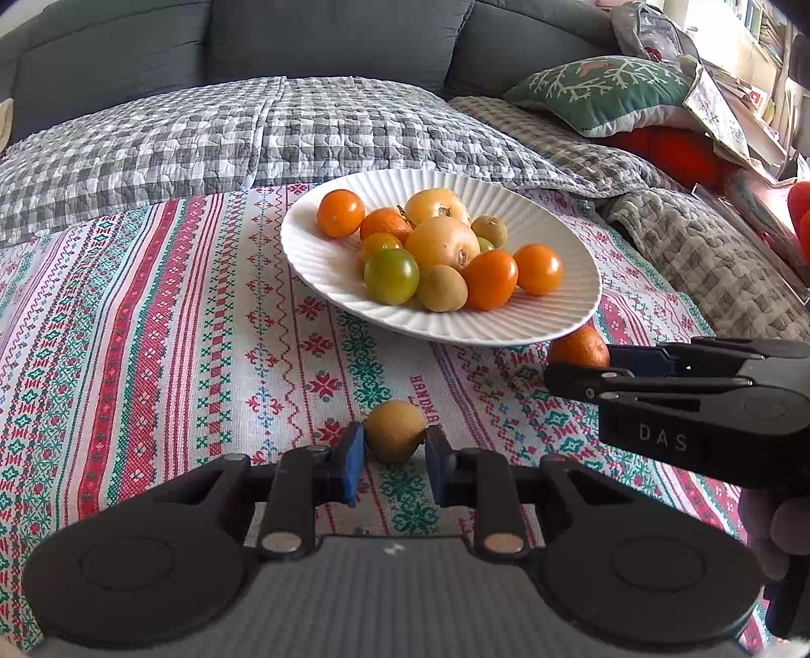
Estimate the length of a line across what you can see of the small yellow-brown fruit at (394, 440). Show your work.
Real size ~ 2.7 cm
Edge pixels: (394, 400), (394, 463)
Size in the image = 463 - 400 = 63 px
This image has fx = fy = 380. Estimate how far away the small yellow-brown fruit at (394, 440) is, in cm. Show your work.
Distance = focal length * real size / size in the image = 380 * 2.7 / 63 = 16.3 cm
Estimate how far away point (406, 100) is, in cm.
54.1
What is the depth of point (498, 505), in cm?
7.4
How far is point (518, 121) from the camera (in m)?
0.577
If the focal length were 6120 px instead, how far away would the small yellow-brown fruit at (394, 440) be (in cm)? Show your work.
Distance = focal length * real size / size in the image = 6120 * 2.7 / 63 = 262.3 cm
